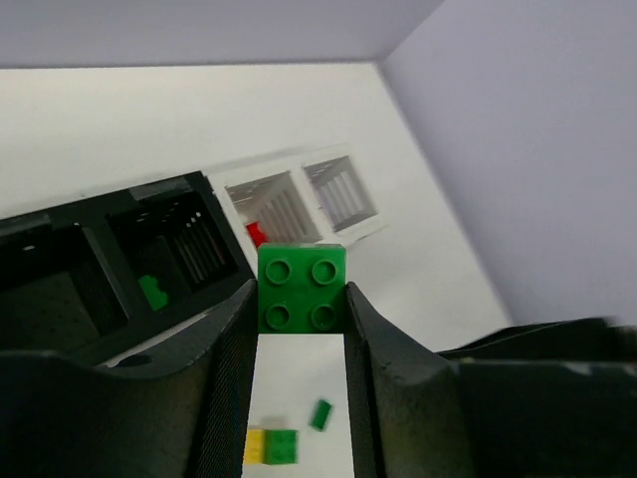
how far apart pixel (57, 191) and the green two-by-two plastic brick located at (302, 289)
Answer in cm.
My estimate is 35.0cm.
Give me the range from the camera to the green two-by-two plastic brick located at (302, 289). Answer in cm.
13.7cm, roughly.
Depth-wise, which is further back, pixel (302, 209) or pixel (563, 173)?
Pixel (563, 173), I'd say.
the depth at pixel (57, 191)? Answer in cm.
Estimated at 37.6cm.
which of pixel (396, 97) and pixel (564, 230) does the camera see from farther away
That would be pixel (396, 97).
